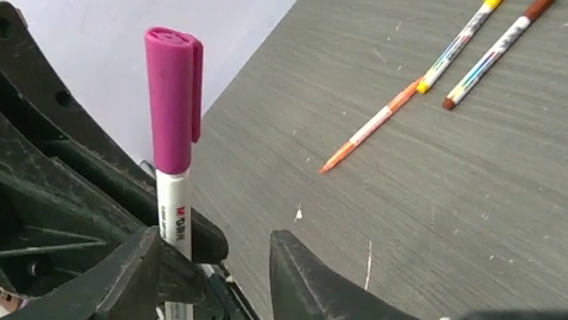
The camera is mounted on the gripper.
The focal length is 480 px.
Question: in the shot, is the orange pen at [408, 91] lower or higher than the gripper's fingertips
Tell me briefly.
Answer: In the shot, the orange pen at [408, 91] appears higher than the gripper's fingertips.

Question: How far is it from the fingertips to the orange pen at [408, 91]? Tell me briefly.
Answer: 15.3 inches in a straight line.

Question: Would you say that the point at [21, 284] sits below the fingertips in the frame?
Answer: Yes.

